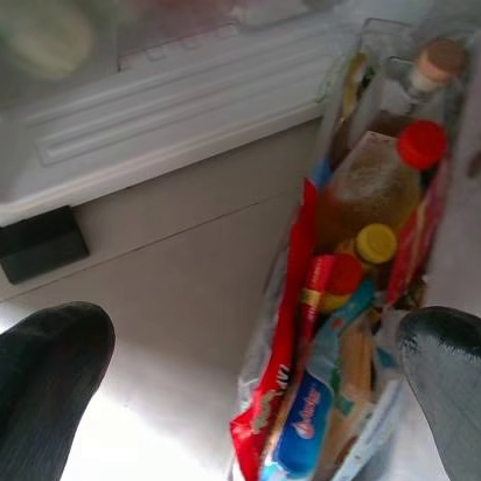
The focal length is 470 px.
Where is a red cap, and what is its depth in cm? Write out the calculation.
Location: (420, 143)
Edge pixels: (406, 128), (438, 160)
Span in pixels = √((438 − 406)² + (160 − 128)²) = 45 px
True span ≈ 3.7 cm
Distance = focal length × true span ÷ span in pixels = 470 × 3.7 ÷ 45 = 38.6 cm
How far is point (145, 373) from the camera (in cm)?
63.1
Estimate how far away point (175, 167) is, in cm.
65.7
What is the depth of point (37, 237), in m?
0.618
